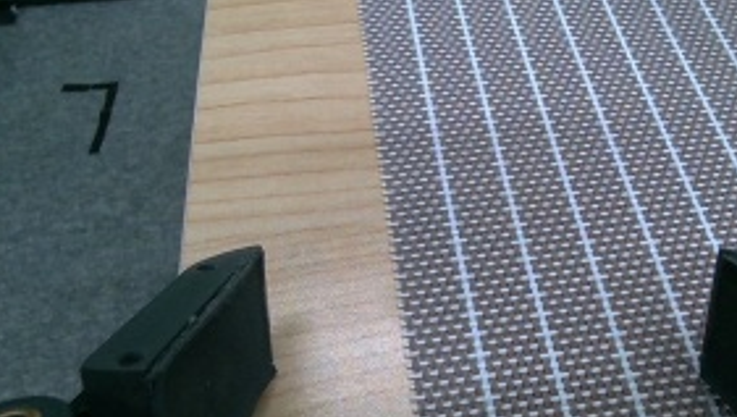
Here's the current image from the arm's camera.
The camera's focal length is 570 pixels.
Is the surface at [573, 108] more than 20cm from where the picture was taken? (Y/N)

N.

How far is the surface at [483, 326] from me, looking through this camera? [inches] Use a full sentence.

Along the camera's viewing axis, the surface at [483, 326] is 4.1in out.

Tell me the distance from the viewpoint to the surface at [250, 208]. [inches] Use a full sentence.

From where the picture was taken, the surface at [250, 208] is about 4.8in away.

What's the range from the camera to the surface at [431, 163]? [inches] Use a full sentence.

The estimated depth of the surface at [431, 163] from the camera is 4.9in.

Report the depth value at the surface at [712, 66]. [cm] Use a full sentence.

From the lens, the surface at [712, 66] is about 13.1cm away.

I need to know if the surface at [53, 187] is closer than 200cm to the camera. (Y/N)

Y.

